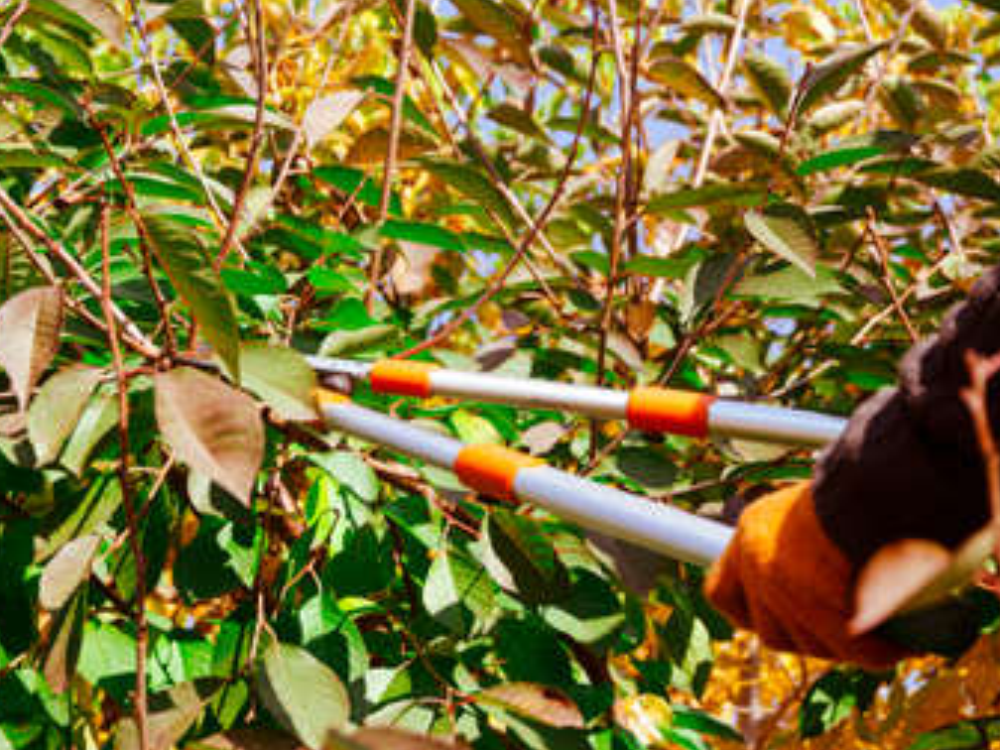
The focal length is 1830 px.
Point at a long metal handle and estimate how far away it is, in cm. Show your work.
Location: (602, 400)
Opposite edges: (311, 358), (840, 430)
Apparent size = √((840 − 311)² + (430 − 358)²) = 534 px
Actual size ≈ 37.1 cm
Depth = focal length × actual size / apparent size = 1830 × 37.1 / 534 = 127.1 cm
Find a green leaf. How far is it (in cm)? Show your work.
Location: (197, 287)
Opposite edges: (159, 218), (236, 379)
Apparent size = √((236 − 159)² + (379 − 218)²) = 178 px
Actual size ≈ 11.4 cm
Depth = focal length × actual size / apparent size = 1830 × 11.4 / 178 = 117.2 cm
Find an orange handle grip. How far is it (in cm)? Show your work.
Location: (668, 412)
Opposite edges: (626, 406), (706, 418)
Apparent size = √((706 − 626)² + (418 − 406)²) = 81 px
Actual size ≈ 5.6 cm
Depth = focal length × actual size / apparent size = 1830 × 5.6 / 81 = 126.5 cm
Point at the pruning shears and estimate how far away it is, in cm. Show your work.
Location: (561, 483)
Opposite edges: (322, 406), (828, 441)
Apparent size = √((828 − 322)² + (441 − 406)²) = 507 px
Actual size ≈ 33.8 cm
Depth = focal length × actual size / apparent size = 1830 × 33.8 / 507 = 122.0 cm
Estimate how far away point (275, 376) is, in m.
1.195
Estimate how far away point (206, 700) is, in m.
1.352
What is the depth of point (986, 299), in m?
0.998
